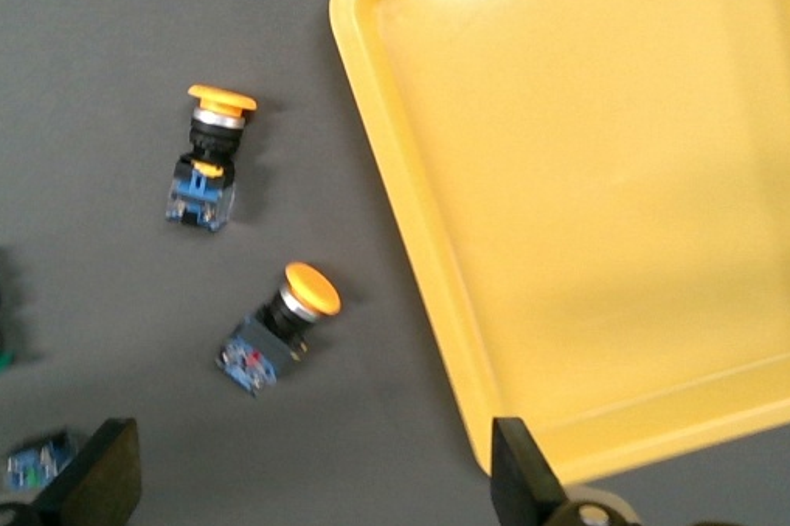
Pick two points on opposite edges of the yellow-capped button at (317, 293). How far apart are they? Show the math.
Actual span ≈ 4.0 cm
Edges: (286, 268), (339, 310)
Span in pixels = √((339 - 286)² + (310 - 268)²) = 68 px
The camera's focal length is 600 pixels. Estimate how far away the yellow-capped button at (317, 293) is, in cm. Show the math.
Distance = focal length · actual span / span in pixels = 600 · 4.0 / 68 = 35.3 cm
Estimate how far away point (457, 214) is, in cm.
36.2
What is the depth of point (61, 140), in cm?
36.7
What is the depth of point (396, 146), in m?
0.327
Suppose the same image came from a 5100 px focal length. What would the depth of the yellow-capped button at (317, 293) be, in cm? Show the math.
Distance = focal length · actual span / span in pixels = 5100 · 4.0 / 68 = 300.0 cm
